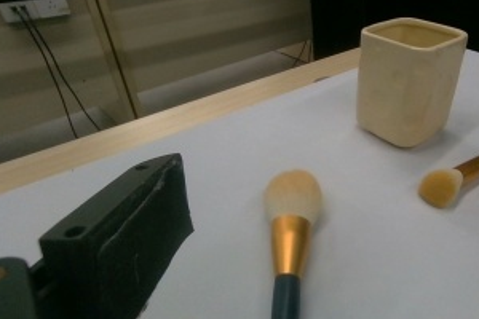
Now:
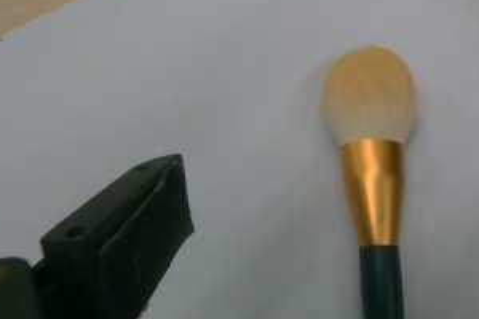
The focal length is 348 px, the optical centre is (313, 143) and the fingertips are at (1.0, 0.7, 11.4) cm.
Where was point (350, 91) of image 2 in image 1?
[277, 189]
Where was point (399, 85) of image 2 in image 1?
[308, 186]
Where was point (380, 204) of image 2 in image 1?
[291, 251]
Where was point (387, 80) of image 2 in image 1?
[300, 183]
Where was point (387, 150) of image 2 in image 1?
[298, 221]
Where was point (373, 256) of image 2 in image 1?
[284, 282]
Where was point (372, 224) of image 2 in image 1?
[285, 260]
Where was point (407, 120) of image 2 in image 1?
[313, 206]
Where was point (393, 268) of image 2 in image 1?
[295, 289]
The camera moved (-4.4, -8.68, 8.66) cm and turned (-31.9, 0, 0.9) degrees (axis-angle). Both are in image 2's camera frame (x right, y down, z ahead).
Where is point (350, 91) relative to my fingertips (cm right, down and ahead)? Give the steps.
Match in image 1: (277, 189)
Lens distortion: small
With the camera's turn undone = (277, 189) rotated by (31.9, 0, -0.9) degrees = (273, -14)
Shift in y = -14 - 91 = -105 px
Pixels from centre = -14 - 143 = -157 px
Depth = (focal length · move down - pixels from centre · move ahead) / shift = (348 · (-8.68) - (-157) · 8.66) / (-105) = (-3020.64 - (-1359.62)) / (-105) = -1661.02 / (-105) = 15.8 cm
Right of the camera = (x - centre x) · depth / focal length = (350 - 313) · 15.8 / 348 = 1.7 cm
Down from the camera = (y - centre y) · depth / focal length = (91 - 143) · 15.8 / 348 = -2.4 cm
From the fingertips = (right, down, depth) - fingertips = (1.7, -2.4, 15.8) - (1.0, 0.7, 11.4) = (0.7, -3.1, 4.4) cm
If I closed now, would that point be between the fingertips? no
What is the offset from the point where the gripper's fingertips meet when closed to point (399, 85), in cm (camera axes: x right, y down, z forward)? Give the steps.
Match in image 1: (308, 186)
Lens distortion: small
With the camera's turn undone = (308, 186) rotated by (31.9, 0, -0.9) degrees = (307, -18)
Shift in y = -18 - 85 = -103 px
Pixels from centre = -18 - 143 = -161 px
Depth = (focal length · move down - pixels from centre · move ahead) / shift = (348 · (-8.68) - (-161) · 8.66) / (-103) = (-3020.64 - (-1394.26)) / (-103) = -1626.38 / (-103) = 15.8 cm
Right of the camera = (x - centre x) · depth / focal length = (399 - 313) · 15.8 / 348 = 3.9 cm
Down from the camera = (y - centre y) · depth / focal length = (85 - 143) · 15.8 / 348 = -2.6 cm
From the fingertips = (right, down, depth) - fingertips = (3.9, -2.6, 15.8) - (1.0, 0.7, 11.4) = (2.9, -3.3, 4.4) cm
If I closed now, would that point be between the fingertips? no
